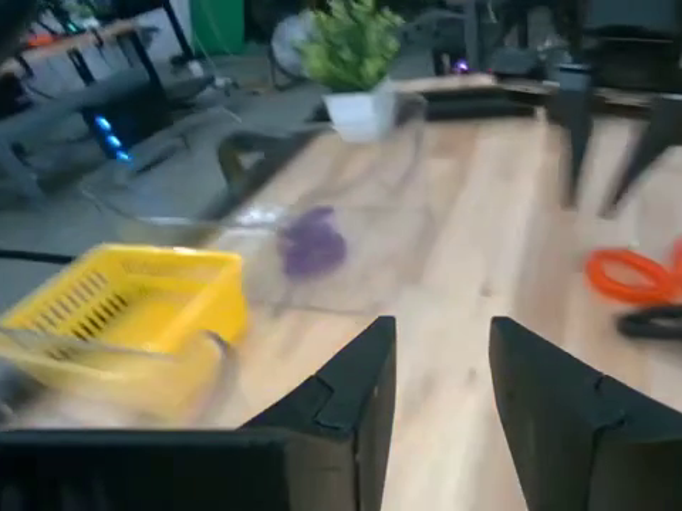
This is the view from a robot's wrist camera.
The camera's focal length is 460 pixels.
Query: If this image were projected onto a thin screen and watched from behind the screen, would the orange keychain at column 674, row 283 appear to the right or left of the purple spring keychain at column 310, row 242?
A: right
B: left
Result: B: left
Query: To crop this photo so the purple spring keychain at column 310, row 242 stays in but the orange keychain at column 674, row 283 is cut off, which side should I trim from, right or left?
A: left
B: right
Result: B: right
